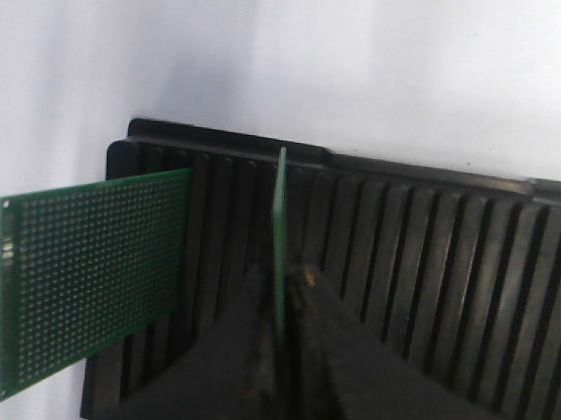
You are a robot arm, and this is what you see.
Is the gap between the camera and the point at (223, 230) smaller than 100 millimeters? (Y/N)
N
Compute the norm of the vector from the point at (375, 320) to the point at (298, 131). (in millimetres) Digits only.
88
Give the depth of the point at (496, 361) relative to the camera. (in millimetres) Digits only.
192
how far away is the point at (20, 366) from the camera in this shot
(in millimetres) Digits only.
148
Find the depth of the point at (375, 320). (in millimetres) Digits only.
196
